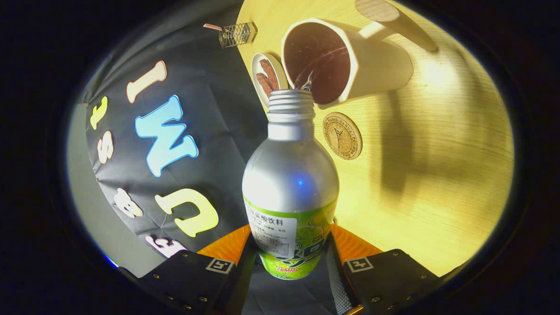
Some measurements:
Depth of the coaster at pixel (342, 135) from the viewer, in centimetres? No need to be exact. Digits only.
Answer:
26
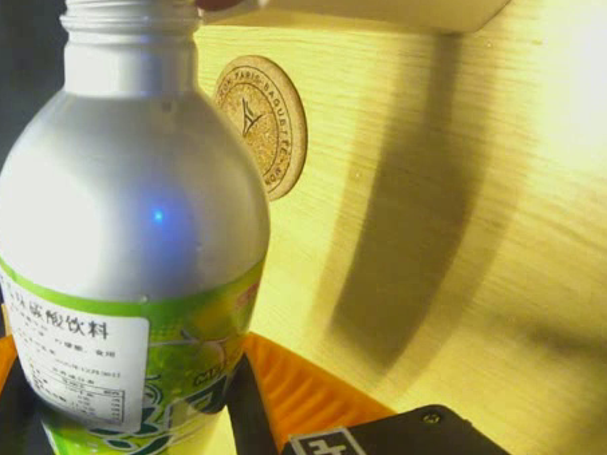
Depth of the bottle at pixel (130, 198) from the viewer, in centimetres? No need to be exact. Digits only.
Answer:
7
